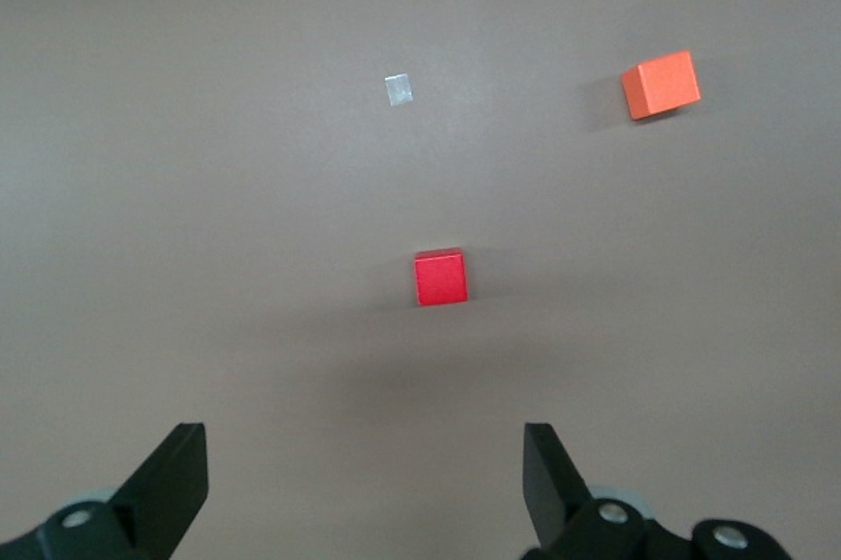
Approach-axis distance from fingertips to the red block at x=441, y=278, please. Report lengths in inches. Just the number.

14.6

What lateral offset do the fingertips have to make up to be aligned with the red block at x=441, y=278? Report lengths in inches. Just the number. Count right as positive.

+2.0

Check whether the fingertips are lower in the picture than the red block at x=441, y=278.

yes

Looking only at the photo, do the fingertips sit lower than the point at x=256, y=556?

no

